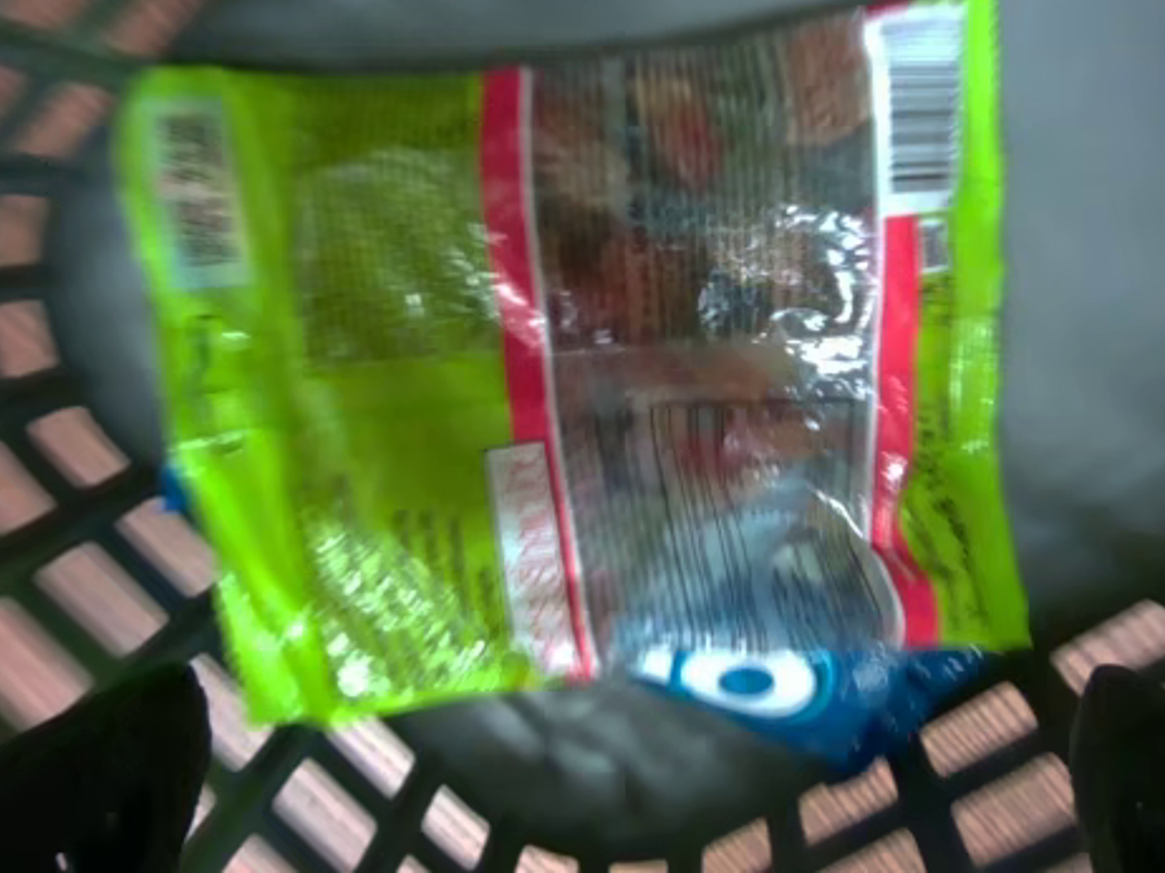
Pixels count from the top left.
Prompt: how long is the green packet at 578,301
Response: ~182 mm

Prompt: Before the grasp: does the green packet at 578,301 fit within a 200 mm grip aperture?
Response: yes

